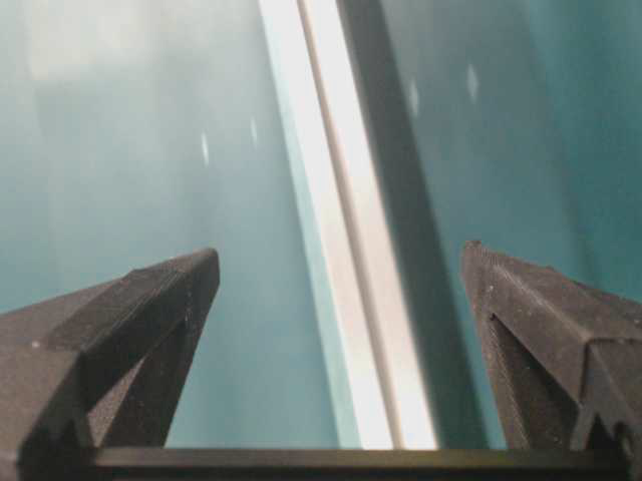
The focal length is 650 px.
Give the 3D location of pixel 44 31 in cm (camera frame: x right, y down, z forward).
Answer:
(-16.0, -12.9, 38.3)

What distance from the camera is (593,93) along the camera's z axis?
0.322m

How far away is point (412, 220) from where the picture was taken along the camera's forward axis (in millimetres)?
331

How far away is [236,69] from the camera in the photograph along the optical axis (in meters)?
0.357

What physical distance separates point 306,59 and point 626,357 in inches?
10.28

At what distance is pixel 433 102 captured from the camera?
0.337 m

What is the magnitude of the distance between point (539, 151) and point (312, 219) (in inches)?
4.66

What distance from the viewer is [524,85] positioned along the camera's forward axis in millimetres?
330

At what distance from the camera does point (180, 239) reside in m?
0.351

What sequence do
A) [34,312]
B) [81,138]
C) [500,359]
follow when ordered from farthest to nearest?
[81,138]
[500,359]
[34,312]

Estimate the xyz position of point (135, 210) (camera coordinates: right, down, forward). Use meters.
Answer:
(-0.099, -0.021, 0.358)

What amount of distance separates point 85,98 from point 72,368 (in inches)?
12.65

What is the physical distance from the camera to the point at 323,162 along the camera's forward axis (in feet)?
1.000

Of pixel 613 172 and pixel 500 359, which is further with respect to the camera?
pixel 613 172

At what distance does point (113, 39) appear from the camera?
0.375 metres

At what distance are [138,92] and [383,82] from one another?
137 mm

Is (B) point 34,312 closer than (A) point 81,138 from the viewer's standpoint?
Yes

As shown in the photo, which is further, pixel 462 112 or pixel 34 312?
pixel 462 112

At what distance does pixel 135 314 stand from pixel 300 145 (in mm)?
231

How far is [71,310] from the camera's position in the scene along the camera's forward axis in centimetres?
10.2

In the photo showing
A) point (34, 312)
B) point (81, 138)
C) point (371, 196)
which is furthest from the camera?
point (81, 138)

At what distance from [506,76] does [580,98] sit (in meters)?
0.038

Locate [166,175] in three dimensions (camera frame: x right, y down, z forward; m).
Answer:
(-0.083, -0.041, 0.357)
